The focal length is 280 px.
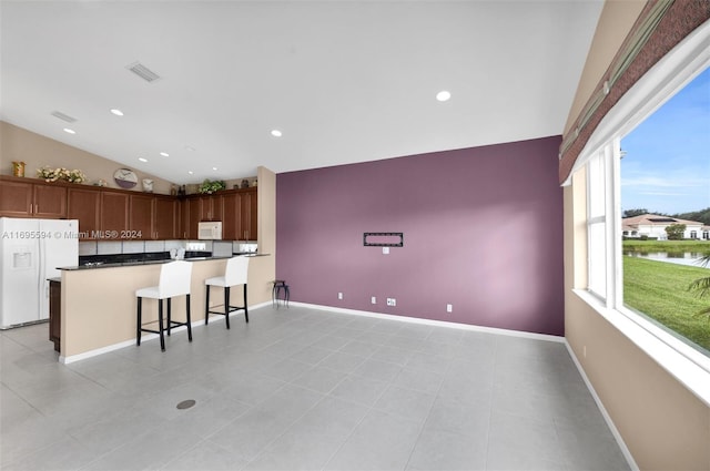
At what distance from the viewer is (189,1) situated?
222 cm

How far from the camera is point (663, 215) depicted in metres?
1.60

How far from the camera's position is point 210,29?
2469mm

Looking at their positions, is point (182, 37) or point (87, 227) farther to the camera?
point (87, 227)

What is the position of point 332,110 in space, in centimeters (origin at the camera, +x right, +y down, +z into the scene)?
(-28, -157, 351)

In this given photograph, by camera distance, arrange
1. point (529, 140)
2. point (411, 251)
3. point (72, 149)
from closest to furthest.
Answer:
point (529, 140)
point (411, 251)
point (72, 149)

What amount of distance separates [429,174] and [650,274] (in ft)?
9.55

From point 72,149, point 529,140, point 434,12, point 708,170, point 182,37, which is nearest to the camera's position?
point 708,170

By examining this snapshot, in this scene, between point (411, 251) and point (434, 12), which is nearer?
point (434, 12)

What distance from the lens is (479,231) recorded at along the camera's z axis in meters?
3.98

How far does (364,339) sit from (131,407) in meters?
2.44

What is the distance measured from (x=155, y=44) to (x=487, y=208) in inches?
167

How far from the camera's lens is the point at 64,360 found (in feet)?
9.92

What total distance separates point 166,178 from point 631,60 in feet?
25.9

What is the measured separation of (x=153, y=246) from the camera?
260 inches

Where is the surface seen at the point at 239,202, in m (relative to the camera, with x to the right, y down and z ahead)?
(-2.46, -0.71, 5.96)

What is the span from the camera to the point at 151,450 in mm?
1779

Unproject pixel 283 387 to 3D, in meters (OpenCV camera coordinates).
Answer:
(-0.65, 1.38, 2.55)

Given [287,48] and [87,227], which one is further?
[87,227]

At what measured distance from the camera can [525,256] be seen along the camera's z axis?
146 inches

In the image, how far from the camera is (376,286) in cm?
475

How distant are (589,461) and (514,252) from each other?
249 centimetres

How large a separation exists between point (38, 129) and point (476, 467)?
24.5ft
